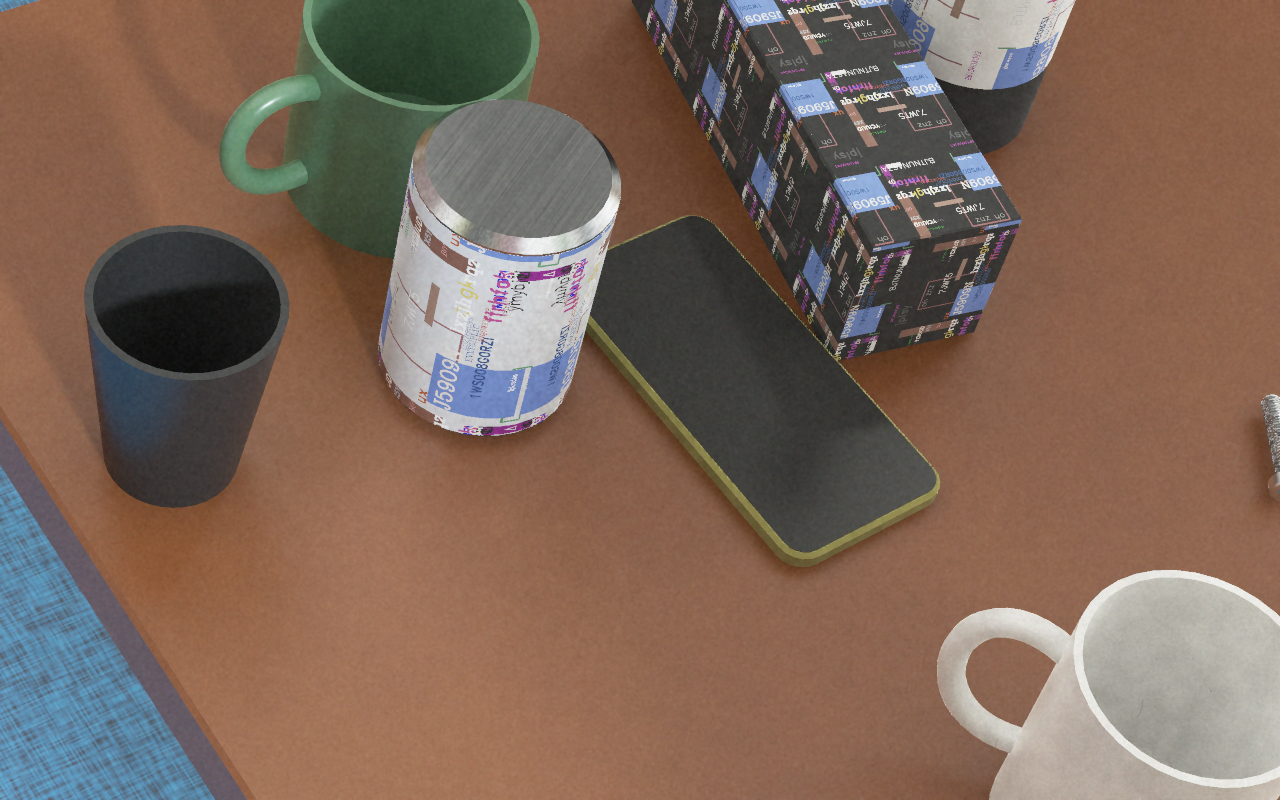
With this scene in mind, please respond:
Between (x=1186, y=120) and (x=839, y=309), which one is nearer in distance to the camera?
(x=839, y=309)

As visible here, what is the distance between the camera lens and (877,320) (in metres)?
1.122

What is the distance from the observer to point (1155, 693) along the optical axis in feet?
3.338

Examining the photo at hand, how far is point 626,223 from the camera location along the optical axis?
115.9cm

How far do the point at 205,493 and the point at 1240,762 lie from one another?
14.70 inches

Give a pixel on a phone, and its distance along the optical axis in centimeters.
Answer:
(754,393), 110.5 centimeters

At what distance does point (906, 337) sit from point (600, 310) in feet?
0.401

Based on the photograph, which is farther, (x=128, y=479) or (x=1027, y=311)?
(x=1027, y=311)

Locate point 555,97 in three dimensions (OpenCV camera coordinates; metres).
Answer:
(-0.035, -0.125, 1.196)

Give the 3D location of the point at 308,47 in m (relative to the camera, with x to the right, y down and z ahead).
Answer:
(-0.123, -0.130, 1.075)

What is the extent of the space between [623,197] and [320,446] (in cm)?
18.3

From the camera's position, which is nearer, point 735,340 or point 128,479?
point 128,479

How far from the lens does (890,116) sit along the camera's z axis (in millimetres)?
1126

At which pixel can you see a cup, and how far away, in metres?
(183, 328), 1.031 metres

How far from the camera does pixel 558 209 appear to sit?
1.005 metres

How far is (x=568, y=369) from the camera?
1070mm

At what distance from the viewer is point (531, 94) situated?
119.5 cm

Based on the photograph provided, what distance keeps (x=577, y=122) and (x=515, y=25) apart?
9.8 cm

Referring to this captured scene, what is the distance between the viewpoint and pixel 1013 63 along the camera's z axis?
1181 mm
